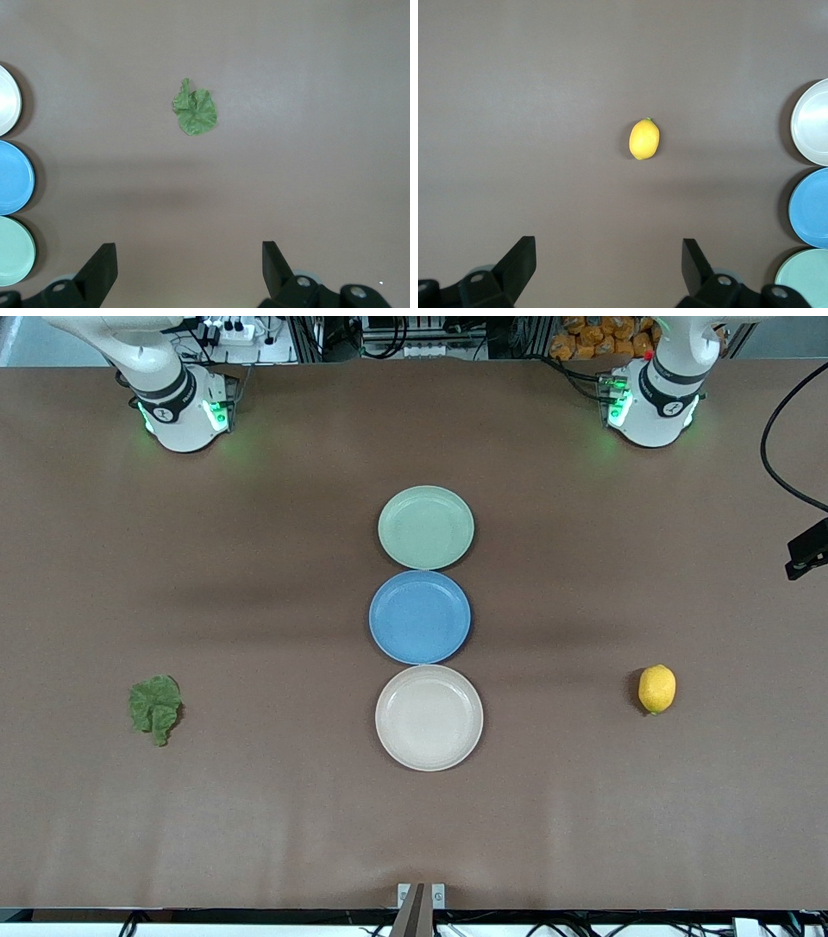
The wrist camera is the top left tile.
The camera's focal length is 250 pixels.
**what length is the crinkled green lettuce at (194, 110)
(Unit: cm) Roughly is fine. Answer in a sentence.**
My estimate is 14 centimetres.

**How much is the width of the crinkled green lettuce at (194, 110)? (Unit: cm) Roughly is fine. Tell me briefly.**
Somewhere near 10 centimetres.

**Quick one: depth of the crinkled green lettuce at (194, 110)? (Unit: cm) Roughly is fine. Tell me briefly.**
Roughly 61 centimetres from the viewpoint.

